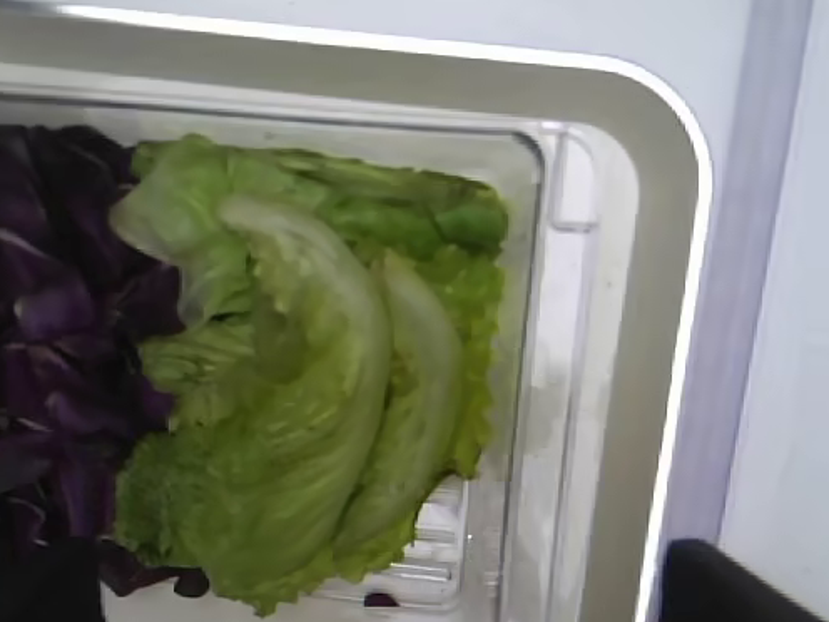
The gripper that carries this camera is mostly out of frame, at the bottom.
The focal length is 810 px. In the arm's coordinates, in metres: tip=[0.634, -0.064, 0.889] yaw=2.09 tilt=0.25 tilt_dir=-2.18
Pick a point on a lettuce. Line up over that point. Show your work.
Lettuce: pixel (286, 418)
Spot straight below the gripper: (416, 451)
Error right in the image ≈ -0.031 m
Error up in the image ≈ 0.011 m
Image right, in the arm's axes = (cos(yaw), sin(yaw)) = (cos(2.09), sin(2.09)) = (-0.496, 0.868)
Image up, in the arm's axes = (-sin(yaw), cos(yaw)) = (-0.868, -0.496)
Move = error right * image right + error up * image up = -0.031 * (-0.496, 0.868) + 0.011 * (-0.868, -0.496) = (0.006, -0.032) m
New position = tip + move = (0.634, -0.064) + (0.006, -0.032) = (0.640, -0.096) m
Length of the move = sqrt(0.006^2 + (-0.032)^2) = 0.033 m
Lined up to begin with (within 0.02 m)? 0.033 >= 0.02, so no
